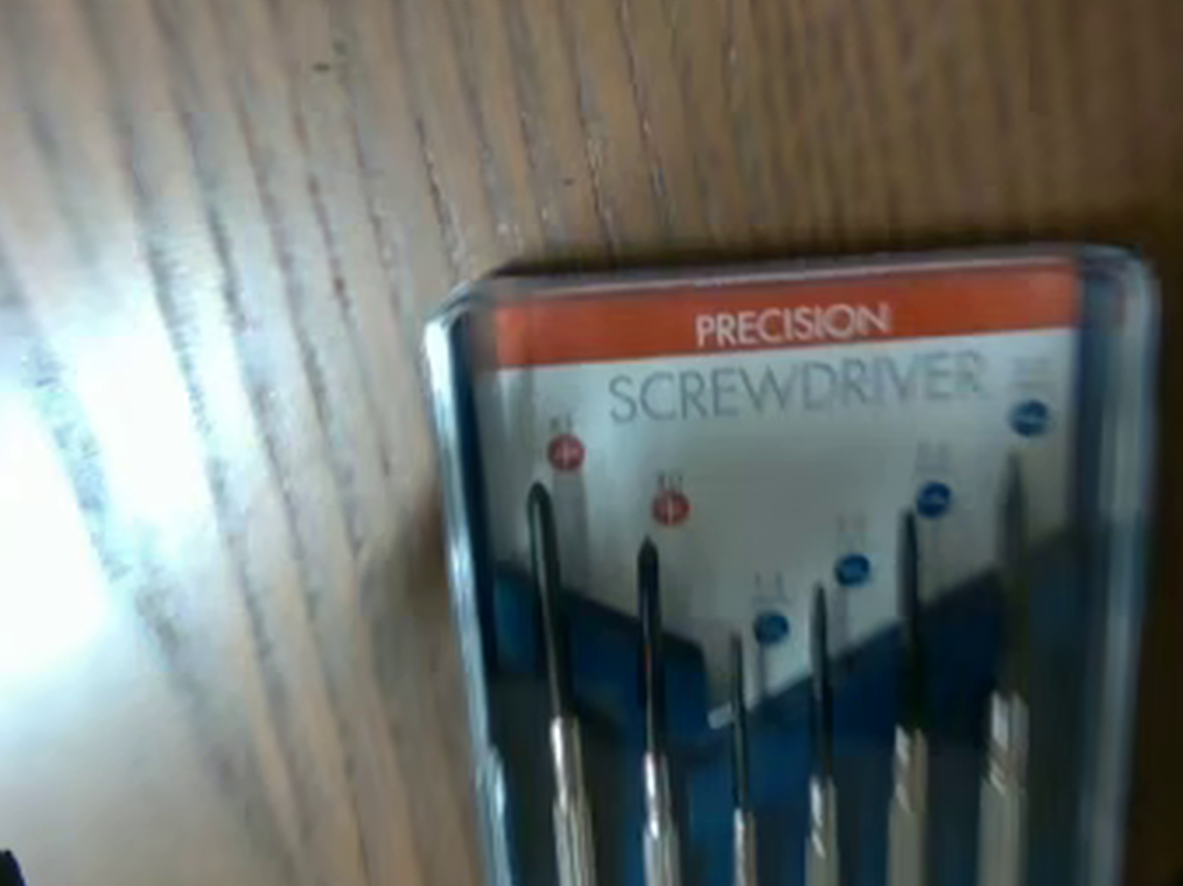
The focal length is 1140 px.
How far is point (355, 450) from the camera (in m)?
0.131
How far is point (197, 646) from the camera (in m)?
0.139
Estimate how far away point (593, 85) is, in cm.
11.9
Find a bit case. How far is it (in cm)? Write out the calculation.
Location: (740, 411)
Edges: (470, 725), (1131, 692)
Apparent size = sqrt((1131 - 470)^2 + (725 - 692)^2) = 662 px
Real size: about 8.0 cm
Depth = focal length * real size / apparent size = 1140 * 8.0 / 662 = 13.8 cm
